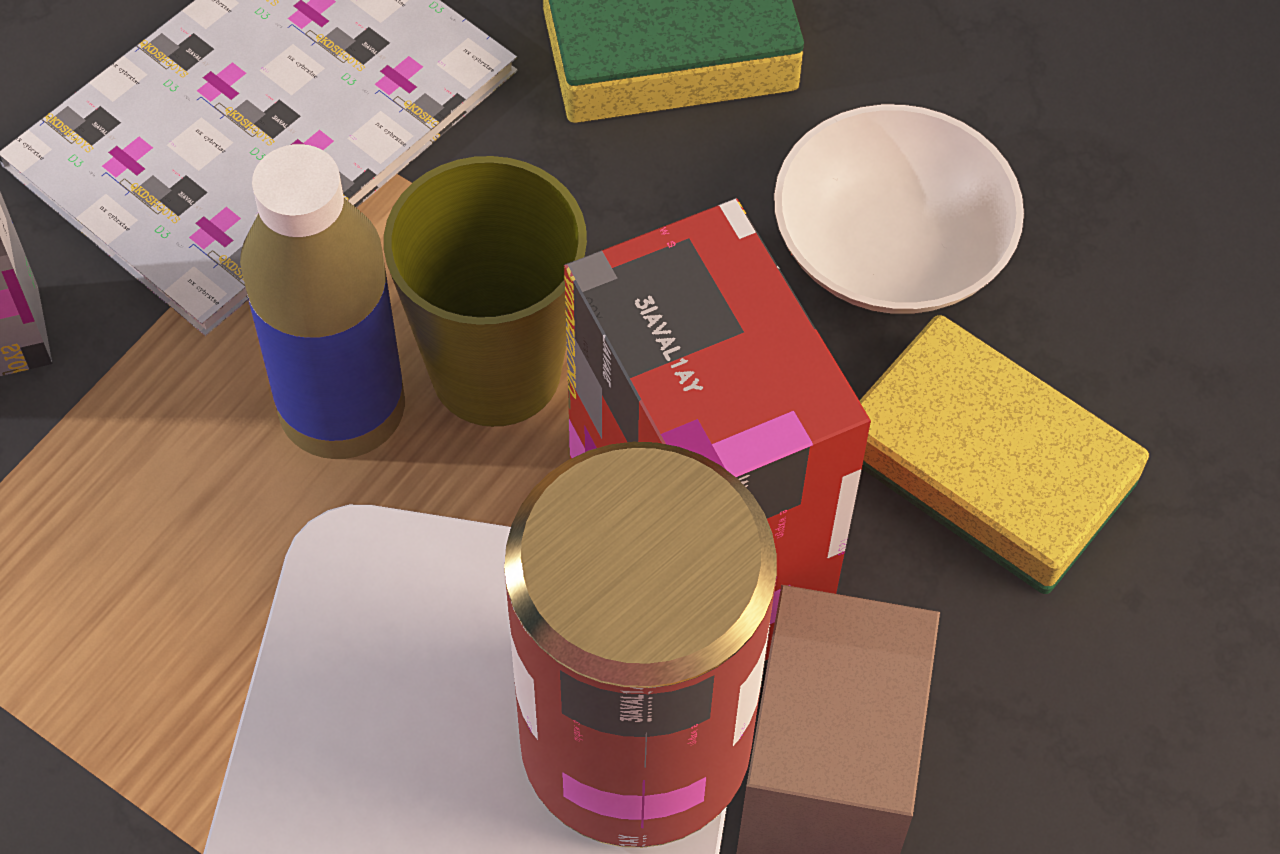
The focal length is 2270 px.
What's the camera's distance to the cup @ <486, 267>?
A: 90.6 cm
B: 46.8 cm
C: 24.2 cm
A: 90.6 cm
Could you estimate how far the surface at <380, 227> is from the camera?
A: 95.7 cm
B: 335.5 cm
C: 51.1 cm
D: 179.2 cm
A: 95.7 cm
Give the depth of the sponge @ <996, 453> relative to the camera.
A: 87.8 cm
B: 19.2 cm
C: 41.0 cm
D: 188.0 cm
A: 87.8 cm
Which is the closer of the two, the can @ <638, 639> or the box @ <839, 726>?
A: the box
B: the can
B: the can
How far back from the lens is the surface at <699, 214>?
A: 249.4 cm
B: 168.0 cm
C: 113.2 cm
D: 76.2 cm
D: 76.2 cm
